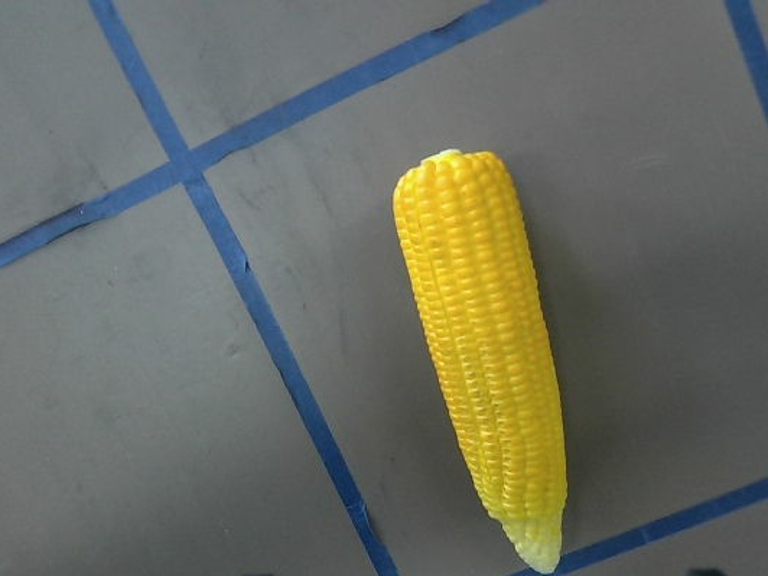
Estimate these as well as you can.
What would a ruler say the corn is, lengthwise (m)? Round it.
Best guess, 0.18 m.
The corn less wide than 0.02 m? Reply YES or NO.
NO.
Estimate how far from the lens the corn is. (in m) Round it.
I'd estimate 0.25 m.
